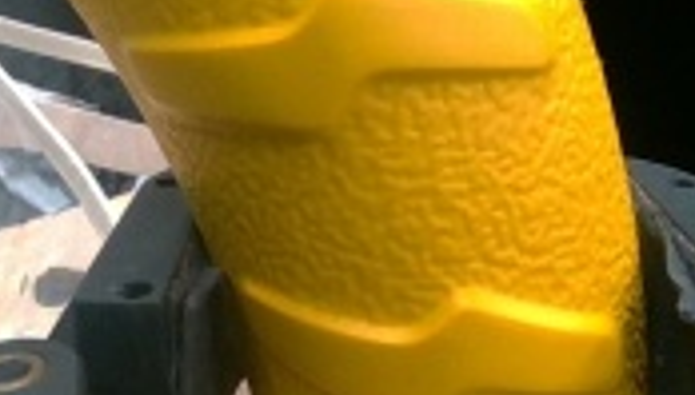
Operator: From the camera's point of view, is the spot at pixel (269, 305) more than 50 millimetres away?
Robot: Yes.
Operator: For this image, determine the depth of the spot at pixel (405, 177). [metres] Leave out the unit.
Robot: 0.08
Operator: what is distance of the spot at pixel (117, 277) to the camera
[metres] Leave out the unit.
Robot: 0.08
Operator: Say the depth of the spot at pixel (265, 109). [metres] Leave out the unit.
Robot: 0.08
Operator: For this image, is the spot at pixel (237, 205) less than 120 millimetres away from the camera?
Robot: Yes.
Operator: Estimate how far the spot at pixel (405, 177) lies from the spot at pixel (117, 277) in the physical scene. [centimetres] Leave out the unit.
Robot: 3
